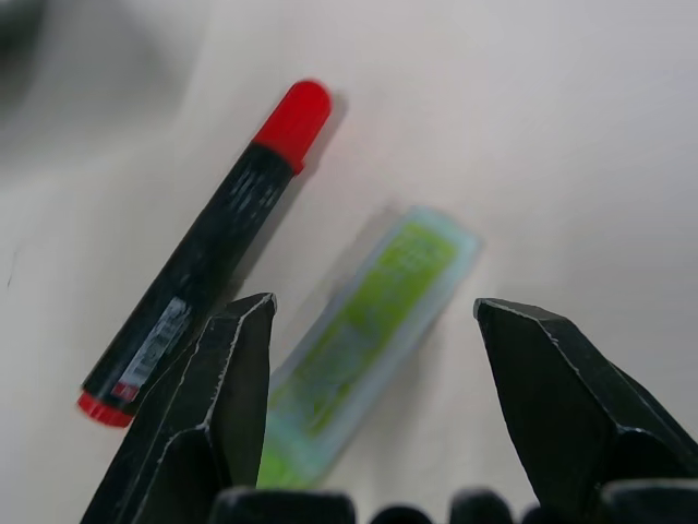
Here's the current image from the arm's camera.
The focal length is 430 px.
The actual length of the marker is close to 0.126 m.
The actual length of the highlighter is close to 0.125 m.
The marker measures 0.018 m across.
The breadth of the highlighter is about 0.018 m.
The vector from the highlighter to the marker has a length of 0.008 m.
